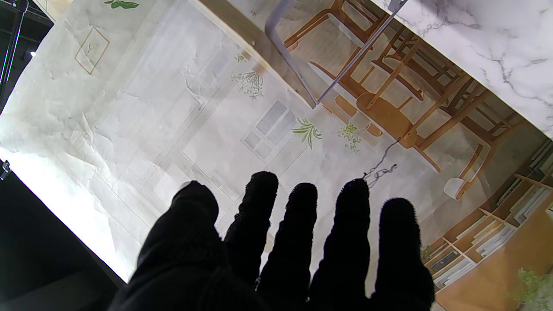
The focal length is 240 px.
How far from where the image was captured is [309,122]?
0.623 meters

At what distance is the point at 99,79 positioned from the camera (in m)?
0.767

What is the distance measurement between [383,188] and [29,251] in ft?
11.607

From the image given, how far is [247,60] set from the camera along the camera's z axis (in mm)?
653

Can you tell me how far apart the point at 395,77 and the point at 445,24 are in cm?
30.9

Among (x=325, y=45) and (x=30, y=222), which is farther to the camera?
(x=30, y=222)

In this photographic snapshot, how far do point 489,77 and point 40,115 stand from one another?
1253mm

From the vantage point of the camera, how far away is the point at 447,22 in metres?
0.286

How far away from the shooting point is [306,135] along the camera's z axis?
626mm

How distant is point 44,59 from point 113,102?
0.357m

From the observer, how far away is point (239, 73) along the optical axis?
659 mm

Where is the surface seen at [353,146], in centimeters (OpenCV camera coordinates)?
(21.1, -4.9, 60.6)

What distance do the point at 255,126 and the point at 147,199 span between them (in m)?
0.419

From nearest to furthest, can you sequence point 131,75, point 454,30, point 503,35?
point 503,35, point 454,30, point 131,75

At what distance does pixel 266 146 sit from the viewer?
0.649 metres

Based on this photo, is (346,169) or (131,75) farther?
(131,75)

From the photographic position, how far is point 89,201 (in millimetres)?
809

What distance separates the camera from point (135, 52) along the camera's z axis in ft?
2.393

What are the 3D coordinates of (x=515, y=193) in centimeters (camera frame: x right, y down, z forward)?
(58.4, 6.7, 55.6)

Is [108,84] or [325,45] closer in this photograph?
[325,45]

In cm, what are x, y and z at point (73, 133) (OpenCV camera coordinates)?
(-68.3, -10.9, 80.5)

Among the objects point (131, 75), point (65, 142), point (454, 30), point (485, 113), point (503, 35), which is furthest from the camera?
point (65, 142)
